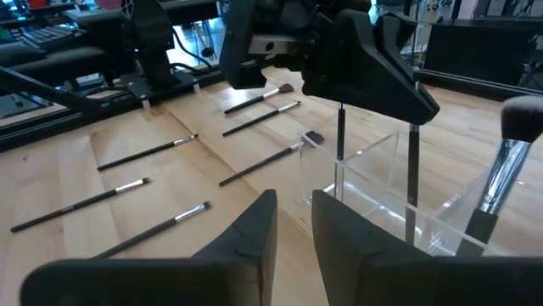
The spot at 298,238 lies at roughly 24.4 centimeters from the camera.
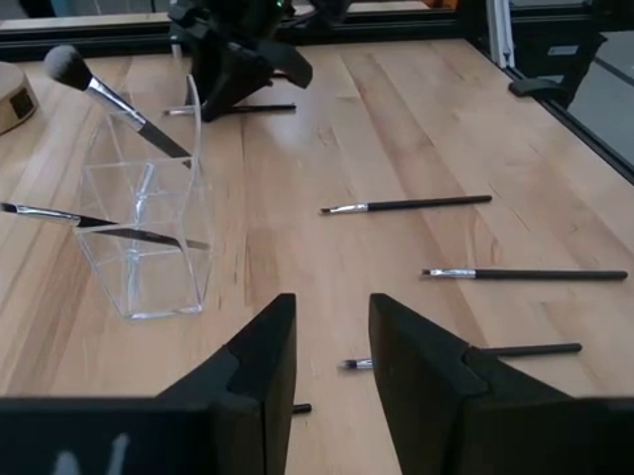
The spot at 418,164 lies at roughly 39.6 centimeters from the camera.
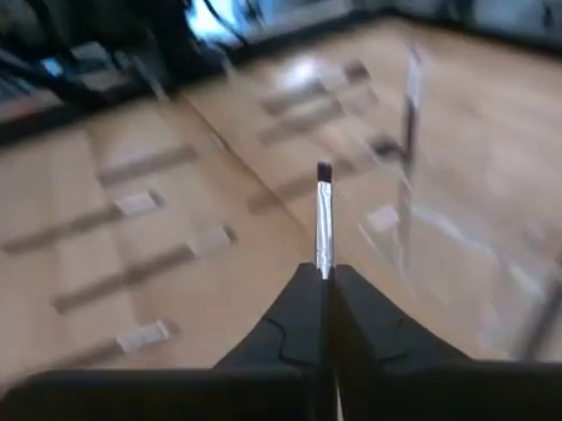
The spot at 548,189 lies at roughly 31.2 centimeters from the camera.
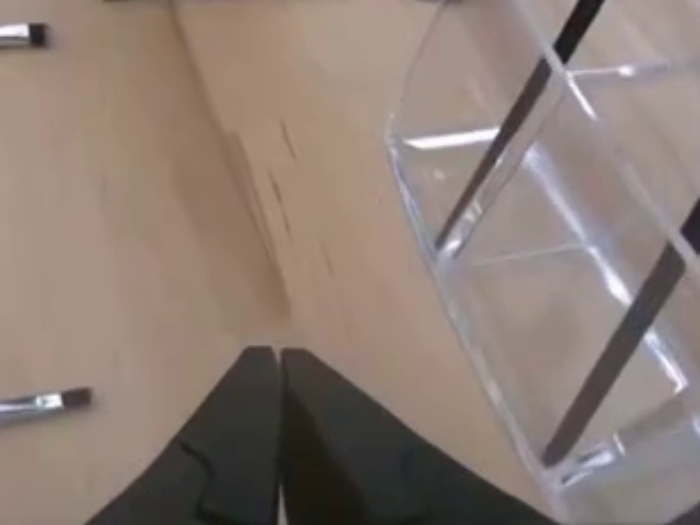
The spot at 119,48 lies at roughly 24.9 centimeters from the camera.
